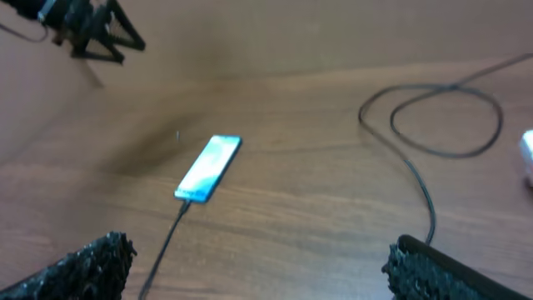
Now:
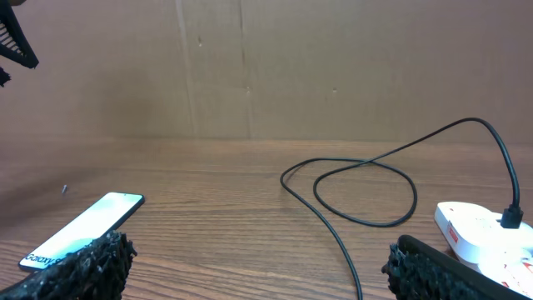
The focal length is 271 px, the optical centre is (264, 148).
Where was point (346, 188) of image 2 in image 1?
[424, 119]
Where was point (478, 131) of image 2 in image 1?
out of view
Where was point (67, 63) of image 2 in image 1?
[146, 21]
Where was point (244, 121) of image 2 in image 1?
[315, 53]
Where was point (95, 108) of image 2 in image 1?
[177, 58]
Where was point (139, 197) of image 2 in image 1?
[237, 138]
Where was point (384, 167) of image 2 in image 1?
[466, 93]
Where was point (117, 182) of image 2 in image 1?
[215, 126]
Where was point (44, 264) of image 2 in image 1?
[190, 195]
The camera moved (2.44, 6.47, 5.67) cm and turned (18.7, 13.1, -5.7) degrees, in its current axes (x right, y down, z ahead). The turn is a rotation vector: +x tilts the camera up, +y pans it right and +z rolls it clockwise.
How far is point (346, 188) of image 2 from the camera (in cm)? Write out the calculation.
Same point in image 1: (424, 119)
Lens distortion: small
Corrected for the turn = (424, 119) rotated by (-18.7, -13.1, 5.7) degrees = (350, 219)
Shift in y = 219 - 188 = 31 px
Pixels from centre = 219 - 148 = 71 px
Depth = (focal length · move down - pixels from centre · move ahead) / shift = (271 · 6.47 - 71 · 5.67) / 31 = (1753.37 - 402.57) / 31 = 1350.8 / 31 = 43.6 cm
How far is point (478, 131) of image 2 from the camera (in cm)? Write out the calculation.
Same point in image 1: out of view, so can't triangulate
Estimated depth ≈ 54.9 cm
